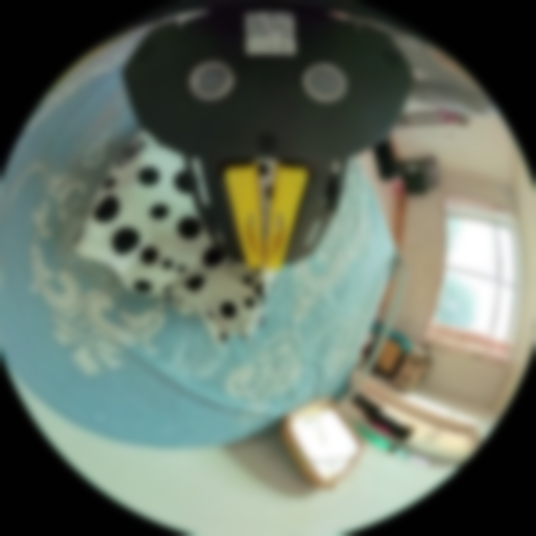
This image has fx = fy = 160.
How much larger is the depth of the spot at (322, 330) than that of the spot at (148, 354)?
10.9 inches
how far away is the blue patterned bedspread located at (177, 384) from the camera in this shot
9.4 inches
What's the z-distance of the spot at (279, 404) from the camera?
17.4 inches
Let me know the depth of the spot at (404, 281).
30.0 inches
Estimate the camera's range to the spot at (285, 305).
14.5 inches
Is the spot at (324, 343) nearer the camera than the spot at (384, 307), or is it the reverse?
the spot at (324, 343)
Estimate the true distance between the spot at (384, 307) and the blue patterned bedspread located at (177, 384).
140.8 inches
